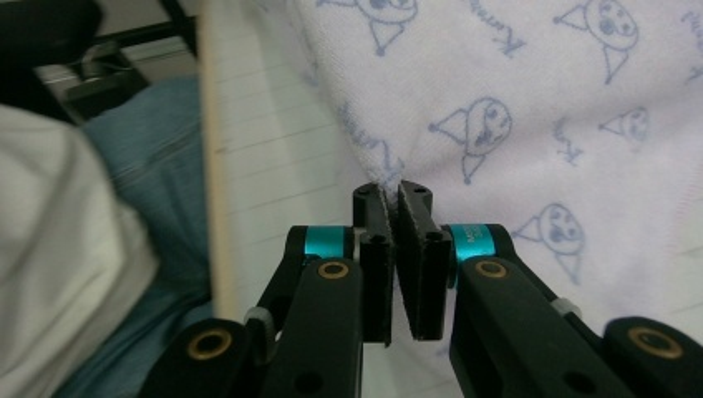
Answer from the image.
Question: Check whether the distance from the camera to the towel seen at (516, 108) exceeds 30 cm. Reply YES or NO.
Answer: NO

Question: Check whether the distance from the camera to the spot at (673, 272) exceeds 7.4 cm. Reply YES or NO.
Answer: YES

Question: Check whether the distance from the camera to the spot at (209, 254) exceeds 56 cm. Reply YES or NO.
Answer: NO

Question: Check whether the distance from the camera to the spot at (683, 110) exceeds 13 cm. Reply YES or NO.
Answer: YES

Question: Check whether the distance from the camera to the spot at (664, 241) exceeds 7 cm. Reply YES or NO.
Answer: YES

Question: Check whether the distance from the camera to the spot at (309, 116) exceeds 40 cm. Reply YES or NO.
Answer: NO

